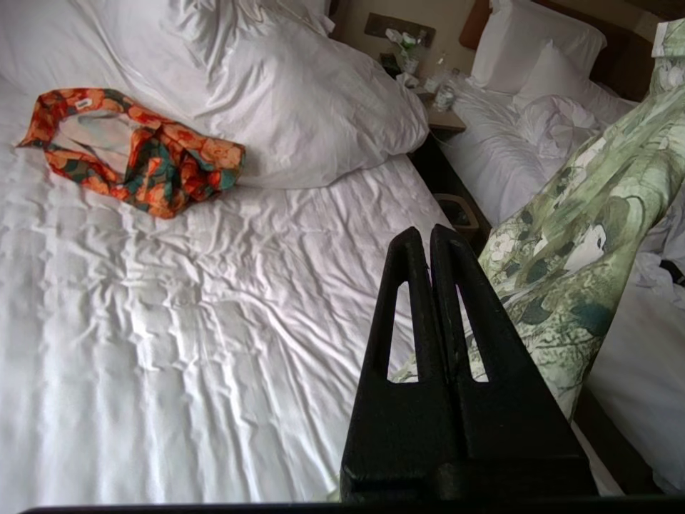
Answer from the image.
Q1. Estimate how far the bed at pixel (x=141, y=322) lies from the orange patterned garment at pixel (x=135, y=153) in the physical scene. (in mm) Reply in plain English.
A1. Approximately 366 mm.

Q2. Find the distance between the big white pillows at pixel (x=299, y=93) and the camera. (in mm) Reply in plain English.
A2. It's roughly 1124 mm from the lens.

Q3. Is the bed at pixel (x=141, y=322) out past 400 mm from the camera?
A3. yes

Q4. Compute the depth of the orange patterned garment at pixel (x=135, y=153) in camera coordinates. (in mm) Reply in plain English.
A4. 977 mm.

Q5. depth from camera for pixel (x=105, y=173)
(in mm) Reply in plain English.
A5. Looks like 1018 mm.

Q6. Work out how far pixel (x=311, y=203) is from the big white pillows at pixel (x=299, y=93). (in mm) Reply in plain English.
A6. Roughly 268 mm.

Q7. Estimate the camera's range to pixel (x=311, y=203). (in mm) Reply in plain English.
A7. 1195 mm.

